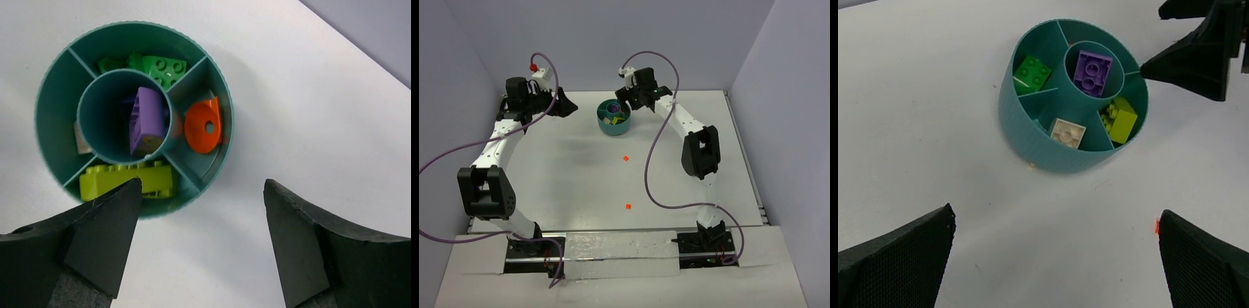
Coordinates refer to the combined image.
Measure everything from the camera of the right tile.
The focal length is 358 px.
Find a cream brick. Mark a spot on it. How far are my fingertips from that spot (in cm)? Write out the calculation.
Where the fingertips would meet: pixel (1054, 215), depth ≈ 14.9 cm
Cream brick: pixel (1068, 133), depth ≈ 36.1 cm
Forward = object depth - fingertip depth = 36.1 - 14.9 = 21.2 cm
Right of the fingertips ≈ 0.7 cm
Down from the fingertips ≈ -5.7 cm
Total distance = √(forward² + right² + down²) = √(21.2² + 0.7² + (-5.7)²) = 22.0 cm
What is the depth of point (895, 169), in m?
0.352
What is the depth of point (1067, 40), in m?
0.389
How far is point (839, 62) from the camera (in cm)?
36.1
